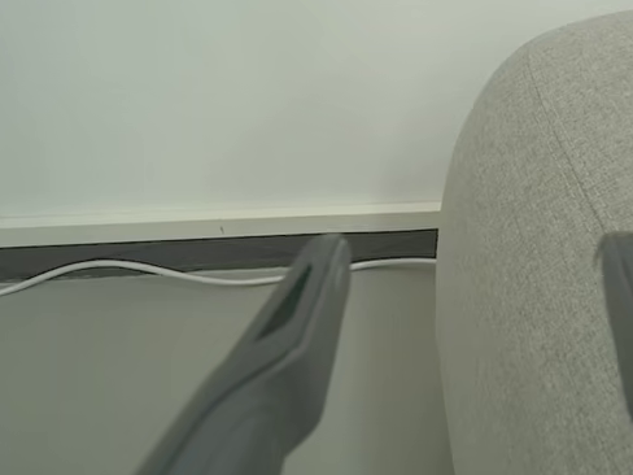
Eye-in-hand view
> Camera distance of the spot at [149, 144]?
Depth: 0.542 meters.
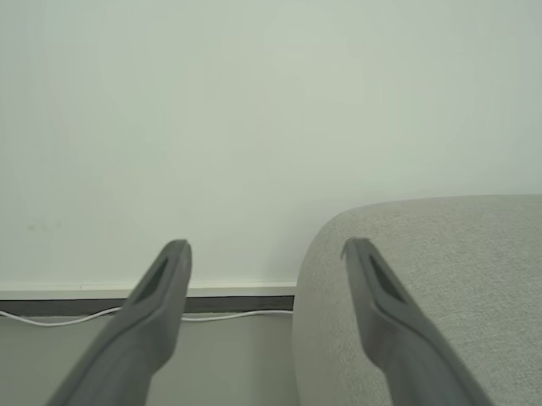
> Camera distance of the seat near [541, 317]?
Depth: 0.275 meters.
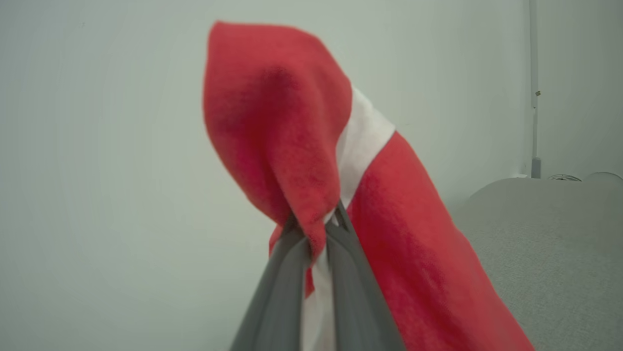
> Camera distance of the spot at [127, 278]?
Depth: 0.402 meters.
